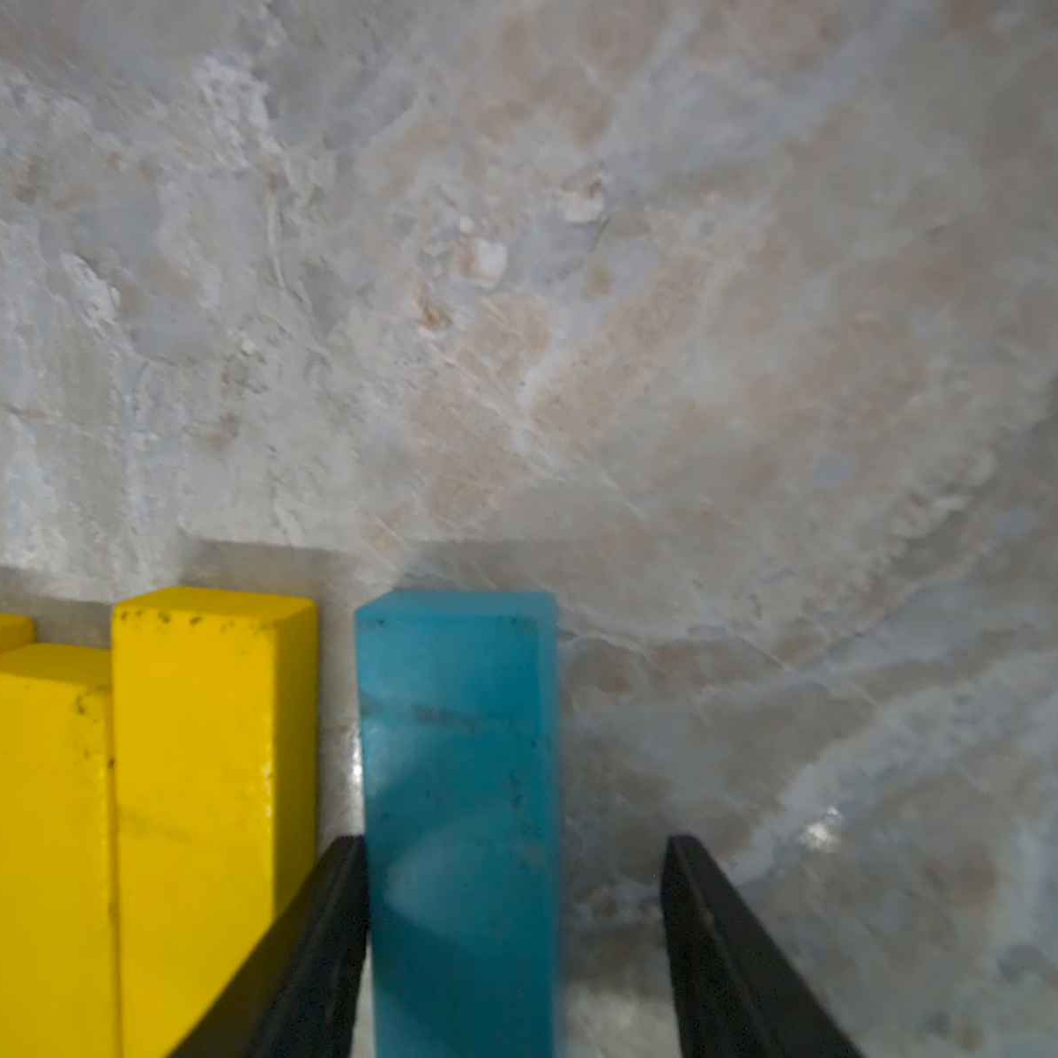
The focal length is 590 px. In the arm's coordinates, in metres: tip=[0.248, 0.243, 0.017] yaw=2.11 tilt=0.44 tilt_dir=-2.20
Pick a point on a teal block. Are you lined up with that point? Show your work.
Teal block: at (456, 927)
Where the gripper would land: (527, 868)
Offset right in the image ≈ -0.009 m
Offset up in the image ≈ -0.003 m
Image right, in the arm's axes = (cos(yaw), sin(yaw)) = (cos(2.11), sin(2.11)) = (-0.513, 0.858)
Image up, in the arm's axes = (-sin(yaw), cos(yaw)) = (-0.858, -0.513)
Move = offset right × image right + offset up × image up = -0.009 × (-0.513, 0.858) + (-0.003) × (-0.858, -0.513) = (0.007, -0.006) m
New position = tip + move = (0.248, 0.243) + (0.007, -0.006) = (0.255, 0.237) m
Length of the move = √(0.007² + (-0.006)²) = 0.009 m
Lined up (within 0.02 m)? 0.009 < 0.02, so yes
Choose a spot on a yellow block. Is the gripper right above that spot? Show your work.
Yellow block: at (215, 655)
Where the gripper would land: (527, 868)
Offset right in the image ≈ -0.048 m
Offset up in the image ≈ 0.032 m
Image right, in the arm's axes = (cos(yaw), sin(yaw)) = (cos(2.11), sin(2.11)) = (-0.513, 0.858)
Image up, in the arm's axes = (-sin(yaw), cos(yaw)) = (-0.858, -0.513)
Move = offset right × image right + offset up × image up = -0.048 × (-0.513, 0.858) + 0.032 × (-0.858, -0.513) = (-0.003, -0.058) m
New position = tip + move = (0.248, 0.243) + (-0.003, -0.058) = (0.245, 0.185) m
Length of the move = √((-0.003)² + (-0.058)²) = 0.058 m
Lined up (within 0.02 m)? 0.058 ≥ 0.02, so no
